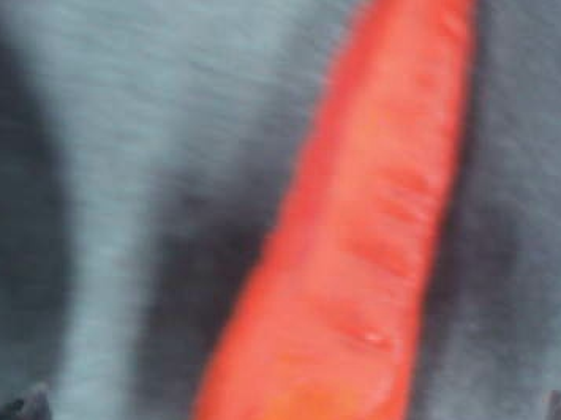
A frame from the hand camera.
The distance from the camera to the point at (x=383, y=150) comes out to 13.3 cm.
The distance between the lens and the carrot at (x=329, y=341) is 12.4 cm.
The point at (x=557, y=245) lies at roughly 14.9 cm from the camera.
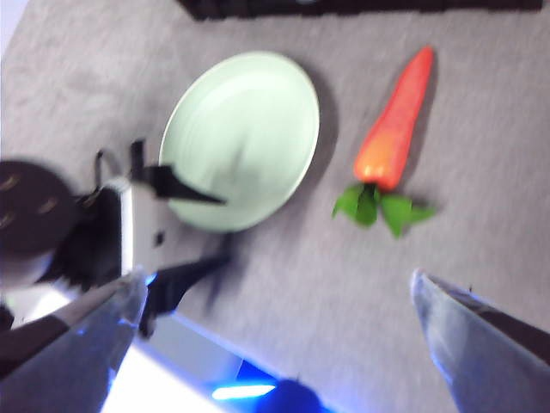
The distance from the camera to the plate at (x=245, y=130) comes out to 44.1 cm.
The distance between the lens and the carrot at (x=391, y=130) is 33.4 cm.
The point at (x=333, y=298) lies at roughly 35.1 cm from the camera.
